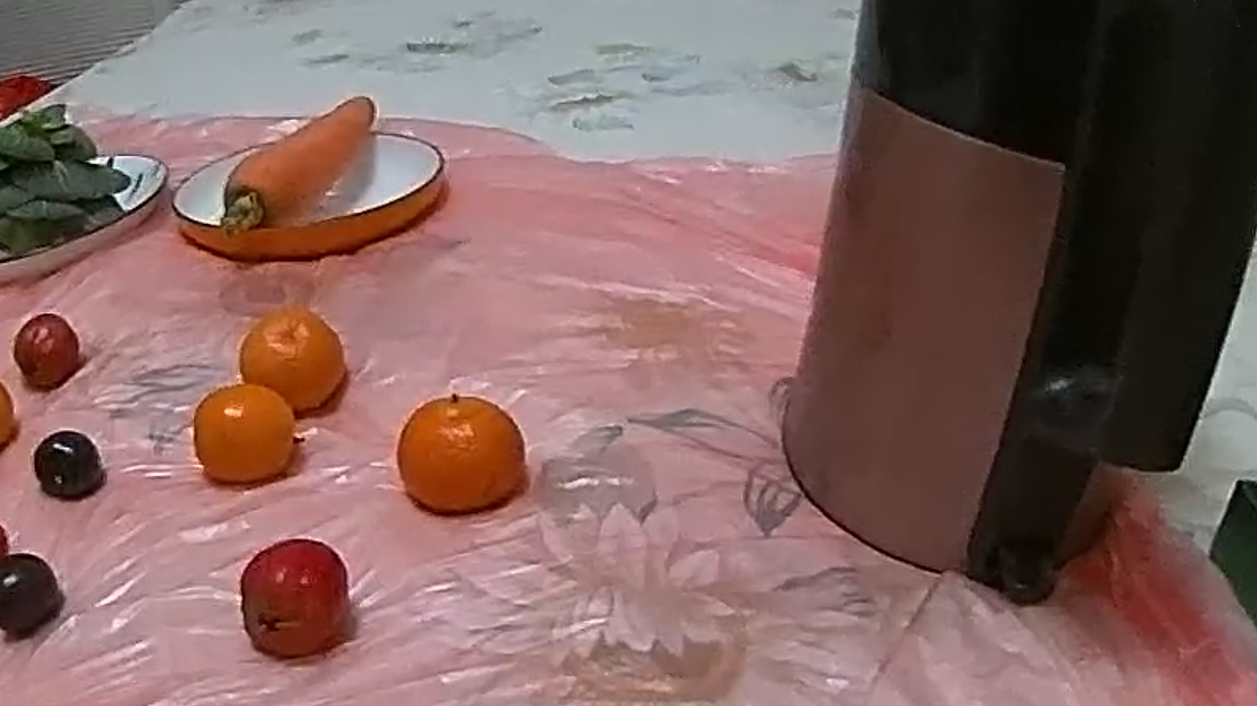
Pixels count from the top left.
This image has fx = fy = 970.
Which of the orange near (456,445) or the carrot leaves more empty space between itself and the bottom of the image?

the carrot

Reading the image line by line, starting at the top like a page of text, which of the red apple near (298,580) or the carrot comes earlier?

the carrot

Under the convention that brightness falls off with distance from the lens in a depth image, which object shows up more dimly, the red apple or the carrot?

the carrot

